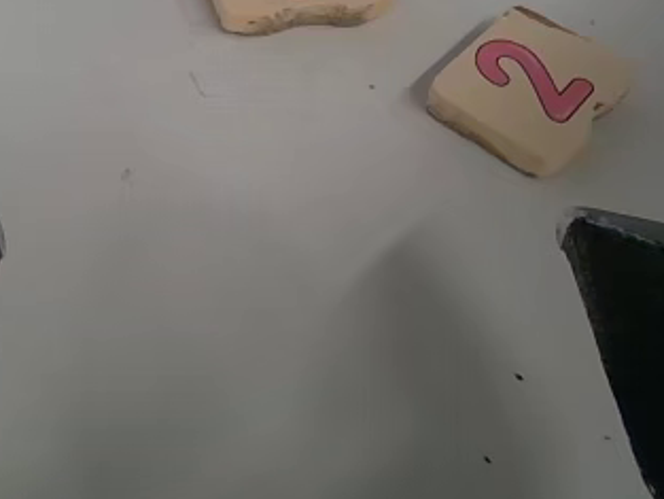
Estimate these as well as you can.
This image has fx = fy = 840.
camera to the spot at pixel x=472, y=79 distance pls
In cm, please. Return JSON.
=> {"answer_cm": 15.5}
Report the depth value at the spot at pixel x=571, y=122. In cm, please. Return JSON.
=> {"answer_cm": 15.4}
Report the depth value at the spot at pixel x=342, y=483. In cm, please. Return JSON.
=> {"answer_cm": 11.1}
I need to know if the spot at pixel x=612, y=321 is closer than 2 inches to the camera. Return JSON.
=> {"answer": false}
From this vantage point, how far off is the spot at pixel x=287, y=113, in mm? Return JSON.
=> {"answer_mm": 147}
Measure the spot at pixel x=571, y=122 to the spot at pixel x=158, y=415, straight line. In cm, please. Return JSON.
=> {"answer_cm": 9.0}
